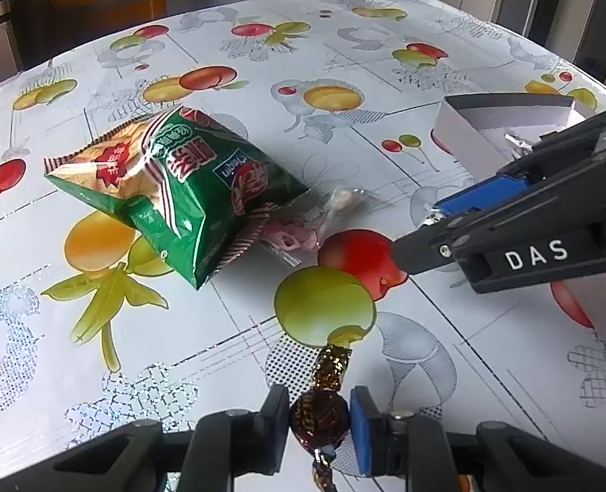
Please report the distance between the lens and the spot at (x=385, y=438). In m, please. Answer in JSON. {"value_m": 0.102}
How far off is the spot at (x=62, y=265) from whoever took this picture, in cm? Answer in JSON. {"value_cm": 24.2}
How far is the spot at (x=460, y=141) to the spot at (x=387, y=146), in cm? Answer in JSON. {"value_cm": 6.0}
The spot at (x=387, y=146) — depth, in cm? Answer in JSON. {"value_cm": 33.1}
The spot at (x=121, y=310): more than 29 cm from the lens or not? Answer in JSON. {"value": false}
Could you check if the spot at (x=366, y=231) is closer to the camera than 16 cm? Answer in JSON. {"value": false}
